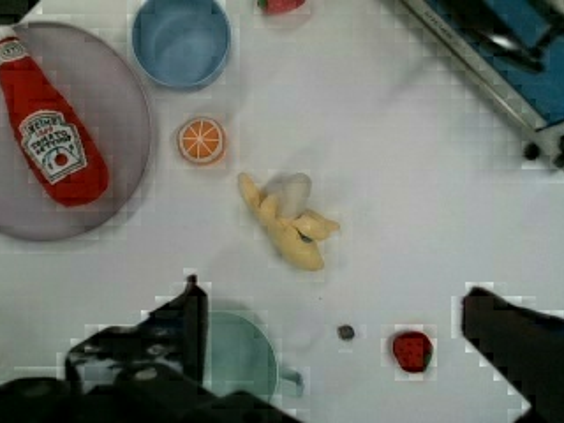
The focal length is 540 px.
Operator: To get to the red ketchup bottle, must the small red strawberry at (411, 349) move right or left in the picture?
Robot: Left.
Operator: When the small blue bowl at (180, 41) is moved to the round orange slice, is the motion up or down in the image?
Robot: Down.
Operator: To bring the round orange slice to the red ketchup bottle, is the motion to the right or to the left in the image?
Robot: Left.
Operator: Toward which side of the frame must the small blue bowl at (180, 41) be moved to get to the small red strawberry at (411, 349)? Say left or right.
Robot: Right.
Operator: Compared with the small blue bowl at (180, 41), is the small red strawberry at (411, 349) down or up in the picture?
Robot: Down.
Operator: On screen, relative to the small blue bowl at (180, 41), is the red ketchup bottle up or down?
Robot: Down.
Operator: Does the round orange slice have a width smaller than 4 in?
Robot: Yes.
